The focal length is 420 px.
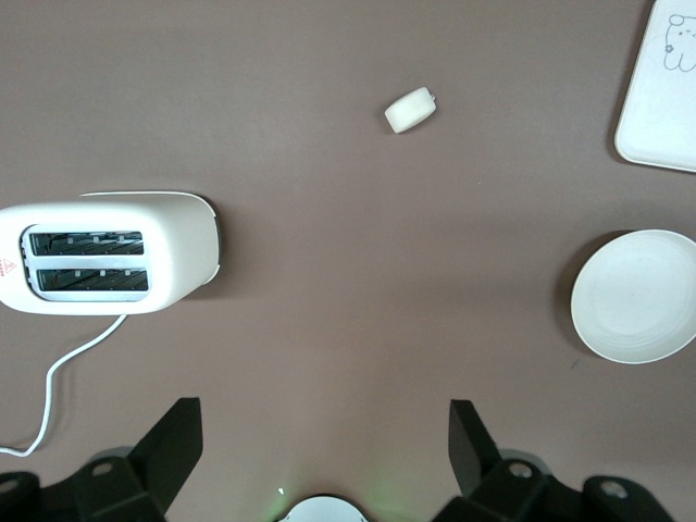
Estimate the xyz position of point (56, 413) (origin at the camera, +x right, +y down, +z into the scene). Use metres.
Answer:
(-0.486, 0.244, 0.687)

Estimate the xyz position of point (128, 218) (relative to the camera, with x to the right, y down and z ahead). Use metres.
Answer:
(-0.242, -0.052, 0.456)

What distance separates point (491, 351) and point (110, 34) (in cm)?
69.6

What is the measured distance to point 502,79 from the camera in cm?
55.5

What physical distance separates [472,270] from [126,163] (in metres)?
0.518

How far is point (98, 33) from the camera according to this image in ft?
1.823

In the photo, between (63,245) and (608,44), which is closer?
(63,245)

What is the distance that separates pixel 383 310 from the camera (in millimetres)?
631

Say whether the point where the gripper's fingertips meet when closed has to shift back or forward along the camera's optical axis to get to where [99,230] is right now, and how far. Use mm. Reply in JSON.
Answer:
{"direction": "forward", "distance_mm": 298}

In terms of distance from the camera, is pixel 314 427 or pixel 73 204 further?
pixel 314 427

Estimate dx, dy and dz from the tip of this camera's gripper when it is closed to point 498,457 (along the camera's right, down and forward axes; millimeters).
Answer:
(50, -10, -50)

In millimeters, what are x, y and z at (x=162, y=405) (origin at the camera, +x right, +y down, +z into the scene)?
(-306, 226, 678)

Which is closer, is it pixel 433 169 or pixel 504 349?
pixel 433 169

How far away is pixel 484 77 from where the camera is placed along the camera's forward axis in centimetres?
55.5

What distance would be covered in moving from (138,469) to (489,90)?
1.912 ft

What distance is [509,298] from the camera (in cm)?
62.2

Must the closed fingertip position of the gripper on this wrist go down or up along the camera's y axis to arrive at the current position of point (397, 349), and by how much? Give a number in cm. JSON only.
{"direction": "down", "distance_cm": 6.6}

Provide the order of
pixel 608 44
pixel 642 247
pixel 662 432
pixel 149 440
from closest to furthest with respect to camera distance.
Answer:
1. pixel 149 440
2. pixel 608 44
3. pixel 642 247
4. pixel 662 432

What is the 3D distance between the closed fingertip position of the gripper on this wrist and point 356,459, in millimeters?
584

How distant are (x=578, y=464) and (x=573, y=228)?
0.391m

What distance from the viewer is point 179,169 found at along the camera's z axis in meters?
0.593

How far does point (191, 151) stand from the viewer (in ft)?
1.924

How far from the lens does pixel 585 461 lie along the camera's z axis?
67.9 centimetres

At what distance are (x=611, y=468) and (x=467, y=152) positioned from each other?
0.563 metres

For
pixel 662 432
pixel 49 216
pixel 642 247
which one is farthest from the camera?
pixel 662 432

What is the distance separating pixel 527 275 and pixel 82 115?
2.201ft

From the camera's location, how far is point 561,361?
643mm
